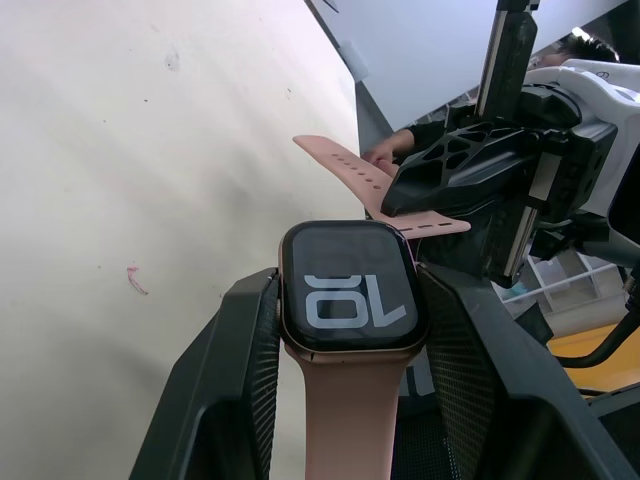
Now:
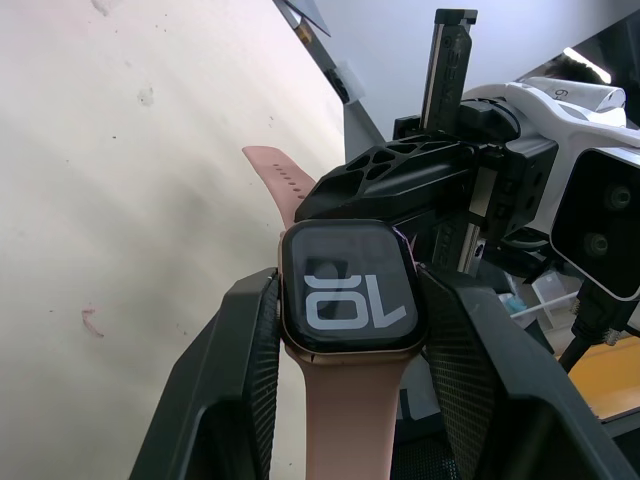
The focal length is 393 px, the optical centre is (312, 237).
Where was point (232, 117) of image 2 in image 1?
[254, 88]
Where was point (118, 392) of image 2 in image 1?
hidden
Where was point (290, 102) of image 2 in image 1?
[306, 76]
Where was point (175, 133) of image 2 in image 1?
[202, 101]
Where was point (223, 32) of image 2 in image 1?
[241, 1]
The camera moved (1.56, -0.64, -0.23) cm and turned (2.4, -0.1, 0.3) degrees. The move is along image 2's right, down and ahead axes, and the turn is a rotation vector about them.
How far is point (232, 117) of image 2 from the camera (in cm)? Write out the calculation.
Match in image 1: (254, 88)
Lens distortion: small
Without the rotation = (254, 88) rotated by (-2.4, 0.1, -0.3) degrees = (255, 107)
Disparity in x = 255 − 232 = 23 px
Pixels from centre = 255 − 312 = -57 px
Depth = (focal length × move right − pixels from centre × move ahead) ÷ disparity = (393 × 1.56 − (-57) × (-0.23)) ÷ 23 = (613.08 − 13.11) ÷ 23 = 599.97 ÷ 23 = 26.1 cm
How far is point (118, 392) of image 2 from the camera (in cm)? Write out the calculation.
Match in image 1: hidden, so can't triangulate
Estimated depth ≈ 12.6 cm
